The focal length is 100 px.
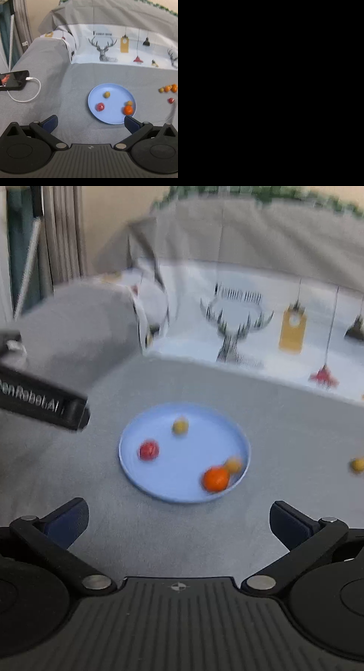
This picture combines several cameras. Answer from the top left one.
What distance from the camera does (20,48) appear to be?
0.679 metres

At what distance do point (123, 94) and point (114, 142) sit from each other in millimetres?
222

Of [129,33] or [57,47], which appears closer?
[57,47]

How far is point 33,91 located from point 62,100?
167mm

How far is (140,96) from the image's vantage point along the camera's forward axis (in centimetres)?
44.9

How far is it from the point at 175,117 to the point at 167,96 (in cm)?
14.6

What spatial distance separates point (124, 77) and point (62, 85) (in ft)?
1.087

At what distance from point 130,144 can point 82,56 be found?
2.197 ft

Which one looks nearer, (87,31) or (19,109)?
(19,109)

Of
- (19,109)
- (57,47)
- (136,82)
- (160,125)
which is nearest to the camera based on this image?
(19,109)

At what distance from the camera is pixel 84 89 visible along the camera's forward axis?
475 millimetres

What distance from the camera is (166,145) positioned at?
4.7 cm

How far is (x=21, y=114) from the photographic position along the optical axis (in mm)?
217

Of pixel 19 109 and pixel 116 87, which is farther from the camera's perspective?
pixel 116 87

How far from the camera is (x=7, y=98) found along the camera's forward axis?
22.3 centimetres

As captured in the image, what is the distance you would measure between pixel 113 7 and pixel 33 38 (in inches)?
32.26

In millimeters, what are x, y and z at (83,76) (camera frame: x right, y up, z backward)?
(-29, 69, -542)

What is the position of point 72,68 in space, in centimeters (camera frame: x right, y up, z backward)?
(-9.5, 12.2, -58.6)

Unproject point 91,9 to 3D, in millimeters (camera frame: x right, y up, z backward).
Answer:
(11, 530, -526)

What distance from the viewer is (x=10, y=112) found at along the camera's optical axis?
0.204 meters

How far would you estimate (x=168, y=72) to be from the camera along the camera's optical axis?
1.922 feet

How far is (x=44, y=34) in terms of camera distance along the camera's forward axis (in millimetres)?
607

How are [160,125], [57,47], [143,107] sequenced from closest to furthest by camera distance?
[160,125] → [143,107] → [57,47]
